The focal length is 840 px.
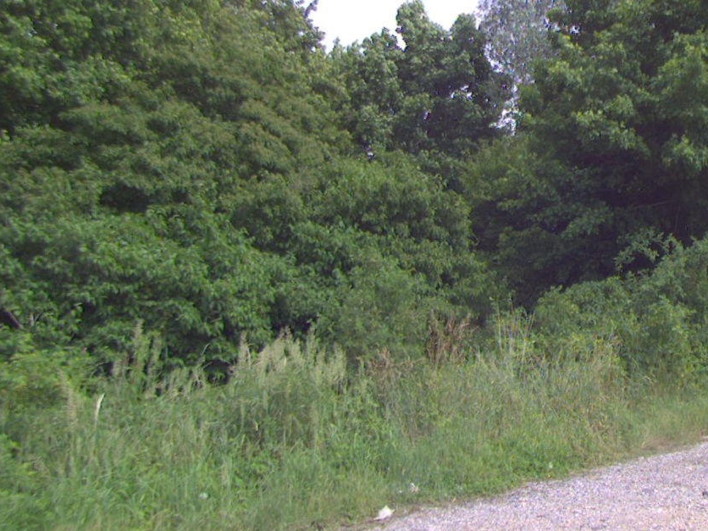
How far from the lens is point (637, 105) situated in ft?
40.2

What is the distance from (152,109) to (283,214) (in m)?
2.13

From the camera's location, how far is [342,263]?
35.3ft

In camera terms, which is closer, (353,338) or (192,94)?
(353,338)

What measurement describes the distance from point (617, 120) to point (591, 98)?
0.73m

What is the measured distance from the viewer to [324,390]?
7449 millimetres

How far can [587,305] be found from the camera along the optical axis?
11.8m

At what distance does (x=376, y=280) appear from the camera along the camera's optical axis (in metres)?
10.3

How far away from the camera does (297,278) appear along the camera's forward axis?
10532 mm

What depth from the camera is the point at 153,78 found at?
43.3ft

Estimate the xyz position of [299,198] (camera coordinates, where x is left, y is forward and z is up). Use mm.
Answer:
(732, 11952, 896)

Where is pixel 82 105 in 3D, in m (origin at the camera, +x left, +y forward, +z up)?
(3.28, 10.96, 1.89)

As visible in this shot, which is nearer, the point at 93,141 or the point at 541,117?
the point at 93,141

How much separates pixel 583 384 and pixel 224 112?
22.2ft

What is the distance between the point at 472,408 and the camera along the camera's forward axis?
8682 mm

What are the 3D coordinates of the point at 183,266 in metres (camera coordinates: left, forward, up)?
(1.75, 9.19, -0.01)

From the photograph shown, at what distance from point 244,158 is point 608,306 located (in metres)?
5.49

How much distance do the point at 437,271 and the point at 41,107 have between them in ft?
20.1

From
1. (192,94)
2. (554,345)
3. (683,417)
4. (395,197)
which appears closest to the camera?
(683,417)

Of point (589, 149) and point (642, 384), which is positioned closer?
point (642, 384)

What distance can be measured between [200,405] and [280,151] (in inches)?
181

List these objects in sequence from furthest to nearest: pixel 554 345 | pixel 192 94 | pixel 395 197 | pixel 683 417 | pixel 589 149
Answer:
pixel 589 149
pixel 192 94
pixel 395 197
pixel 554 345
pixel 683 417

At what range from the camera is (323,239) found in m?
10.6
